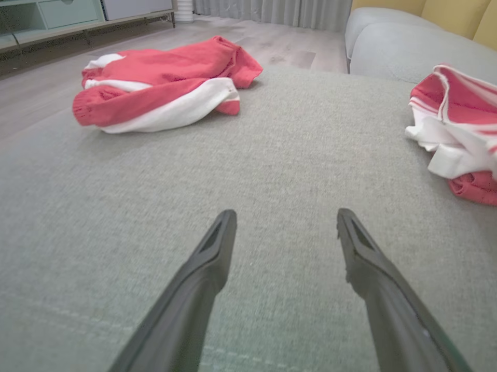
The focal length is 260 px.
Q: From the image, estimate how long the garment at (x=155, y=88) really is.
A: 0.7 feet.
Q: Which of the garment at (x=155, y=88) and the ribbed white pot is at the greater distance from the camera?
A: The ribbed white pot.
